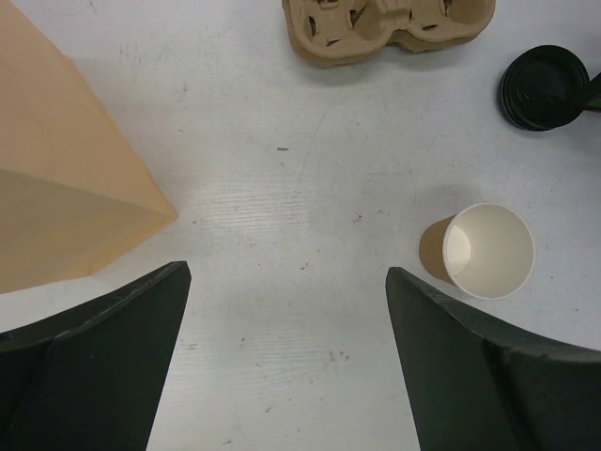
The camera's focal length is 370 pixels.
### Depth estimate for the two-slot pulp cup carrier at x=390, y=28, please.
It's roughly 363 millimeters from the lens.

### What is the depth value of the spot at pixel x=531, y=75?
Estimated at 422 millimeters.

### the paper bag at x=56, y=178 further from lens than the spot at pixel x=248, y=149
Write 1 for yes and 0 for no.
0

